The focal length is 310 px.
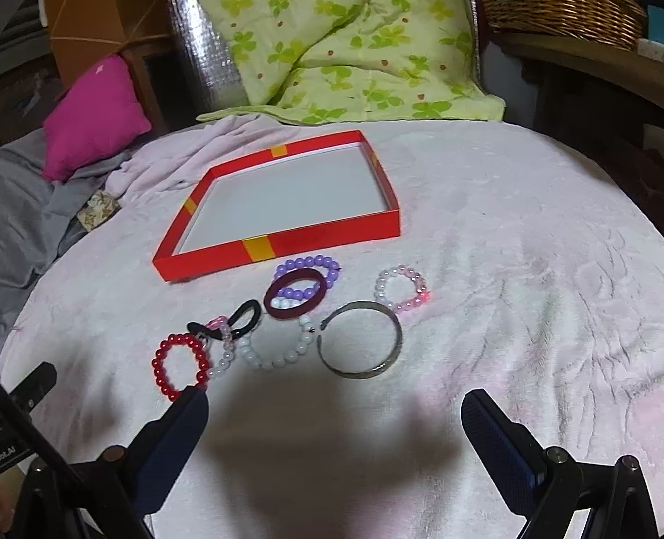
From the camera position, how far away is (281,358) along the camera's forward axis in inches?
8.34

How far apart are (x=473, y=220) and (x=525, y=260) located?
74 mm

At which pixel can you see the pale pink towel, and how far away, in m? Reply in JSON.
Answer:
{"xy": [526, 298], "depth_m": 0.215}

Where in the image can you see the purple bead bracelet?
(333, 275)

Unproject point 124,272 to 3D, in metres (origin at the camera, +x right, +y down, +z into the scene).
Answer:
(-0.288, -0.002, 0.354)

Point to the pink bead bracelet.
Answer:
(402, 288)

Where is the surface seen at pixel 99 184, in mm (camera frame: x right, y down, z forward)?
(-616, -246, 616)

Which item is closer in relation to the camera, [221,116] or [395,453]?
[395,453]

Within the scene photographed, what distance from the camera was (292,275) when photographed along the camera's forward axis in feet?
0.879

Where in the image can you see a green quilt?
(327, 35)

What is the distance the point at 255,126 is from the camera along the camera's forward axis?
0.623 meters

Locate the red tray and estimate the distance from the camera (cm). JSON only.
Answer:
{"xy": [327, 241], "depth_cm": 29.0}

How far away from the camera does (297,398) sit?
7.40 inches

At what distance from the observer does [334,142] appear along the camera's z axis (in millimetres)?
472

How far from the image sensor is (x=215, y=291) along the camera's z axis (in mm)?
285

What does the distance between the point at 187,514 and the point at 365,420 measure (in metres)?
0.137

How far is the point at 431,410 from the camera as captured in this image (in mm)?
166

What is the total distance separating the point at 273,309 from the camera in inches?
9.64

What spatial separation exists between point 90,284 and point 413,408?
0.468m

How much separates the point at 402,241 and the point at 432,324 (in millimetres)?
100

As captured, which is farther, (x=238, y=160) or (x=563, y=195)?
(x=238, y=160)

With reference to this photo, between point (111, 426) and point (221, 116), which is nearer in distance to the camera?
point (111, 426)
